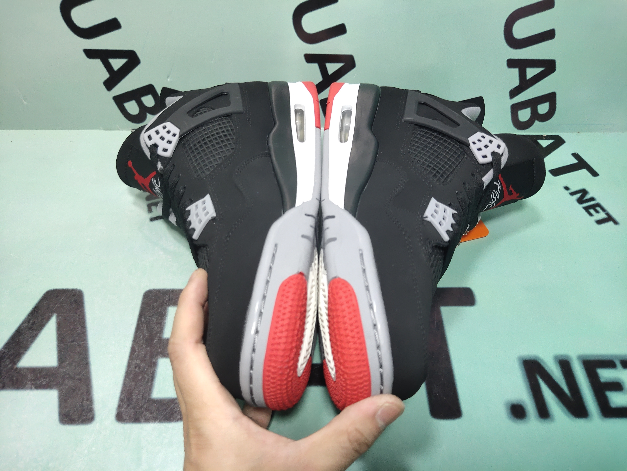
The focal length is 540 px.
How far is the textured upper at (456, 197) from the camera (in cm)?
42.8
